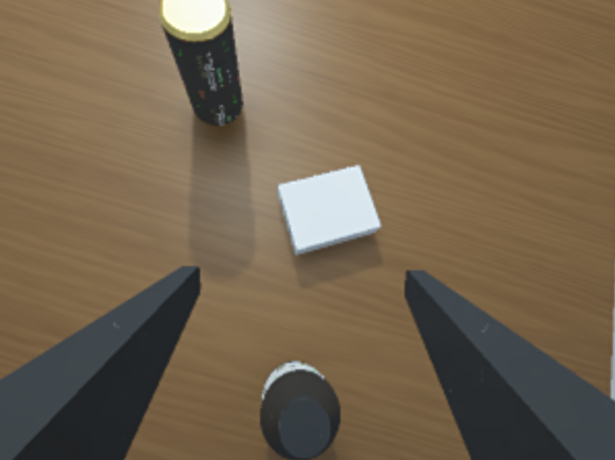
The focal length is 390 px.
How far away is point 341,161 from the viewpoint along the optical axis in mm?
407

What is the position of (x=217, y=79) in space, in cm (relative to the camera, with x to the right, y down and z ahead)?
(-7.7, -13.0, 32.8)

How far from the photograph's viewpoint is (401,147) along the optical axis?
417 mm

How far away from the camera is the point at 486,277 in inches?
15.37

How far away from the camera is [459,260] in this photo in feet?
1.287

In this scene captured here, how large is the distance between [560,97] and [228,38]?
1.297 feet

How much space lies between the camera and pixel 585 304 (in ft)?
1.288

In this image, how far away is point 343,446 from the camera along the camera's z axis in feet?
1.129

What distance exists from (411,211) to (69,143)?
0.353 metres

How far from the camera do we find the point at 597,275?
401 millimetres

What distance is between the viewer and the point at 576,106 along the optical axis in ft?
1.476

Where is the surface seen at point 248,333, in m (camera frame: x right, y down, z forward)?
(-0.053, 0.093, 0.359)

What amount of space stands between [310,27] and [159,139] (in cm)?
21.7

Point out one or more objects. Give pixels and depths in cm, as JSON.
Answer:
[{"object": "box", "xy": [327, 209], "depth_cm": 36.5}, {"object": "bottle", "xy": [302, 415], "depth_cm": 23.3}, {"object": "can", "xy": [203, 50], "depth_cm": 29.0}]
